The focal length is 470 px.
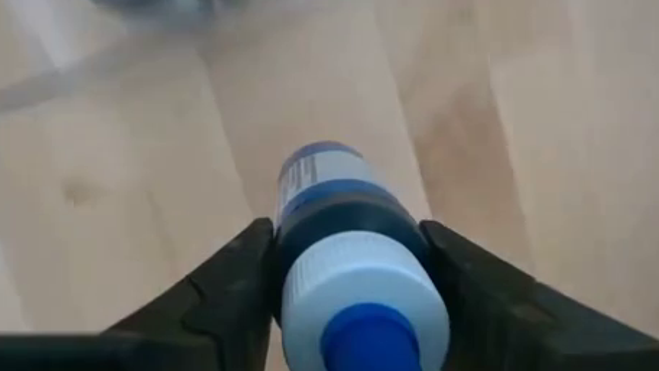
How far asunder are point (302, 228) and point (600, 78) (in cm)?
22.8

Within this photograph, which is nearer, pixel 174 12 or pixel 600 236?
pixel 174 12

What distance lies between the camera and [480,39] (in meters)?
0.247

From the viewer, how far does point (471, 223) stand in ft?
0.846

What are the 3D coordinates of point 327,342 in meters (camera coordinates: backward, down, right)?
(-0.076, 0.025, 0.000)

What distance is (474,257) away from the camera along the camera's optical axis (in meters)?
0.085

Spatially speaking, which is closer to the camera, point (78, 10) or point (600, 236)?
point (78, 10)

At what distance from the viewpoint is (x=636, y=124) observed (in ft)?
0.837

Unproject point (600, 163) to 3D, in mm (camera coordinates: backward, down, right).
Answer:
(-256, -12, 144)

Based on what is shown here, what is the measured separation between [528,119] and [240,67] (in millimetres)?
154

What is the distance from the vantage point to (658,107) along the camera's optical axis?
25.4 cm

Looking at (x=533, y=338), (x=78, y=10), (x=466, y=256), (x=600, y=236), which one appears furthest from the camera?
(x=600, y=236)

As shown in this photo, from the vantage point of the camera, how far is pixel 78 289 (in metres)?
0.255

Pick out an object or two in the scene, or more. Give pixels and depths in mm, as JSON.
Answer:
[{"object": "blue bottle", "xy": [341, 225], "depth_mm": 90}, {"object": "white collar", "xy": [349, 295], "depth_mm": 77}]

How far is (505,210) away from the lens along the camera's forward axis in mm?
258

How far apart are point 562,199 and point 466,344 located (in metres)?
0.201

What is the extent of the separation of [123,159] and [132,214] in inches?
1.19

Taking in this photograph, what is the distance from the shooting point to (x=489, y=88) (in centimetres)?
25.0
